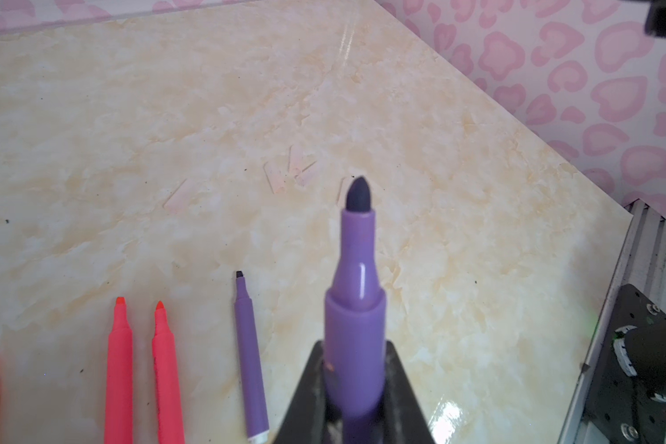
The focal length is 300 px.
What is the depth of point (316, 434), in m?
0.06
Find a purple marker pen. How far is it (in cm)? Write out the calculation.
Location: (355, 297)
Endpoints: (325, 315), (385, 316)
Apparent size = sqrt((385 - 325)^2 + (316 - 315)^2) = 60 px
Real size: about 1.3 cm
Distance from the camera = focal length * real size / apparent size = 300 * 1.3 / 60 = 6.5 cm
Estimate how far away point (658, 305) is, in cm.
40.5
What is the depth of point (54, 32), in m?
0.39
